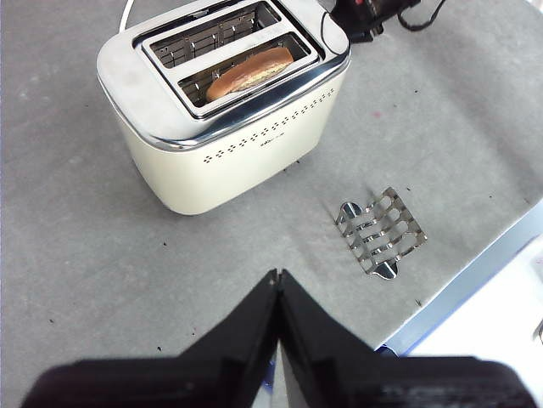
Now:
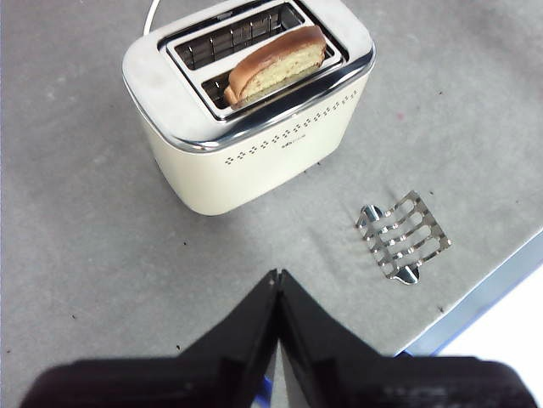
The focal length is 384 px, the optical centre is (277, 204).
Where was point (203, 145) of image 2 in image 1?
[181, 144]
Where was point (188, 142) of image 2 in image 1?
[166, 141]
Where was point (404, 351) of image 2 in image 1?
[384, 345]
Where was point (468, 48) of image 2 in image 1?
[442, 47]
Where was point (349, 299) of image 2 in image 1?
[329, 295]
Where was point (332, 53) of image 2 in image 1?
[308, 52]
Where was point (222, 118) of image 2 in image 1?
[200, 116]
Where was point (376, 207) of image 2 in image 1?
[355, 204]
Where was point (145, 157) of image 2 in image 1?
[122, 157]
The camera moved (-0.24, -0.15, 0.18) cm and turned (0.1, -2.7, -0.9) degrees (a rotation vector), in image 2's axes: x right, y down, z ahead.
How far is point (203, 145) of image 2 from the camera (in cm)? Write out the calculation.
In image 1: (181, 144)
Lens distortion: small
With the camera's turn undone = (181, 144) rotated by (-0.1, 2.7, 0.9) degrees = (201, 144)
Disparity in x = 201 − 203 = -2 px, too small to triangulate
Estimated depth ≈ 34.2 cm
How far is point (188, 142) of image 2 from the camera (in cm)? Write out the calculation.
In image 1: (166, 141)
Lens distortion: small
With the camera's turn undone = (166, 141) rotated by (-0.1, 2.7, 0.9) degrees = (186, 141)
Disparity in x = 186 − 188 = -2 px, too small to triangulate
Estimated depth ≈ 34.2 cm
